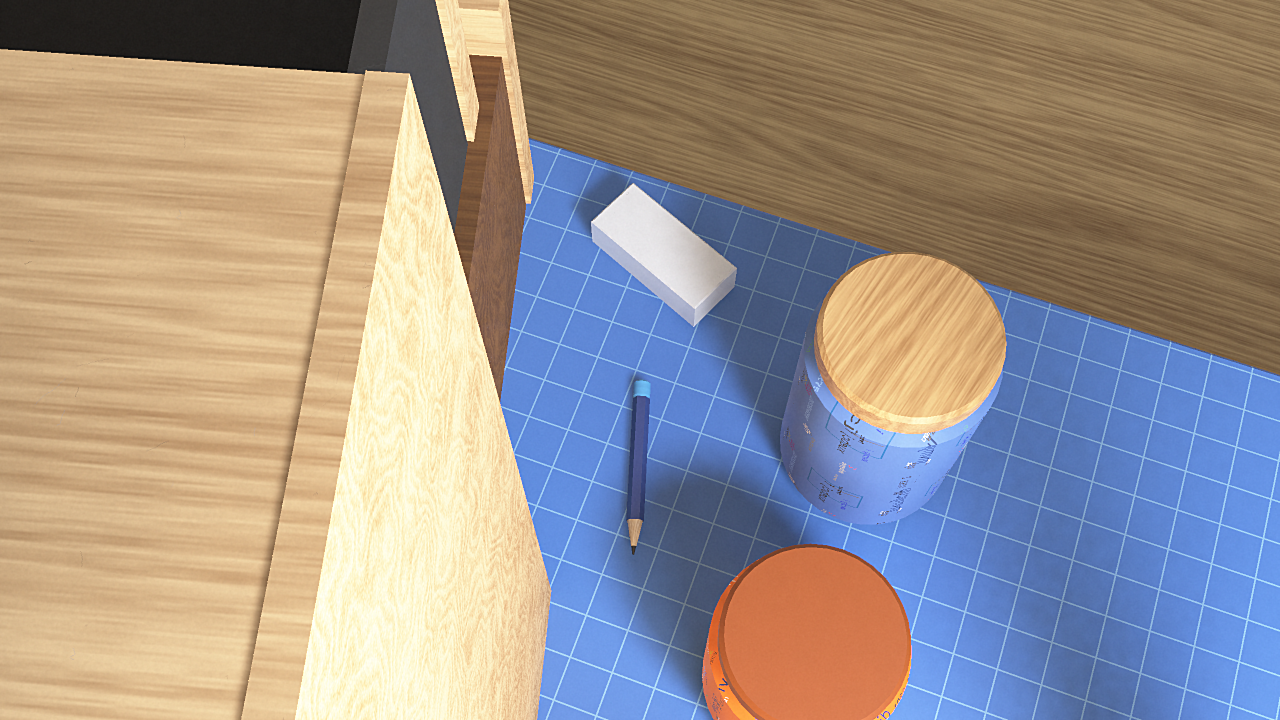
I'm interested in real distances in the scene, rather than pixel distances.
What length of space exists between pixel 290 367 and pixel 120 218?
0.044 metres

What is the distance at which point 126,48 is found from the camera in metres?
0.362

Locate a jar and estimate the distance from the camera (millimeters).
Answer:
[890, 386], 530 millimeters

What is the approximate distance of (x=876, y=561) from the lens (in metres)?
0.642

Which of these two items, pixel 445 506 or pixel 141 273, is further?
pixel 445 506

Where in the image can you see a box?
[663, 254]

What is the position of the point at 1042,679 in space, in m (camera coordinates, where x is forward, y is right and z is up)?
(0.621, 0.181, -0.144)

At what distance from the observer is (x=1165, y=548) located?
64.4 centimetres

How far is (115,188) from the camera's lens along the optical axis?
24.8 cm

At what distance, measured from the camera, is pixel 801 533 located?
647 mm

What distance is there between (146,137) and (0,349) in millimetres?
46

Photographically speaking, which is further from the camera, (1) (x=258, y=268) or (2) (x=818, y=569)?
(2) (x=818, y=569)

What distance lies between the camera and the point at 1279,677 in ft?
2.035

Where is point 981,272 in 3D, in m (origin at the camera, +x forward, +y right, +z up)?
(1.526, 0.378, 0.097)

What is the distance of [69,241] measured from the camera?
24.4 cm

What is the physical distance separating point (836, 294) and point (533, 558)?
15.9 cm

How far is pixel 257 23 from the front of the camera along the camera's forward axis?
347mm

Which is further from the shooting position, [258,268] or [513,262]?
[513,262]

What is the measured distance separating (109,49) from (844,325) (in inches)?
11.43
